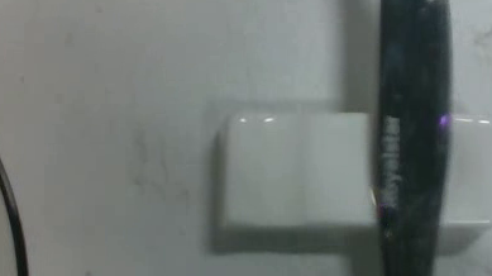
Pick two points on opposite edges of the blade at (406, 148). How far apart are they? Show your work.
True size ≈ 1.7 cm
Edge pixels: (378, 148), (447, 150)
Apparent size = √((447 − 378)² + (150 − 148)²) = 69 px
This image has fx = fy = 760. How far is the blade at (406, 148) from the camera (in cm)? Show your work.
Depth = focal length × true size / apparent size = 760 × 1.7 / 69 = 18.7 cm
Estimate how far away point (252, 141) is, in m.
0.193
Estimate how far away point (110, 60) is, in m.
0.211
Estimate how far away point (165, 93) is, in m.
0.211
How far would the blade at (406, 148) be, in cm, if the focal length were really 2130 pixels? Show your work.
Depth = focal length × true size / apparent size = 2130 × 1.7 / 69 = 52.5 cm
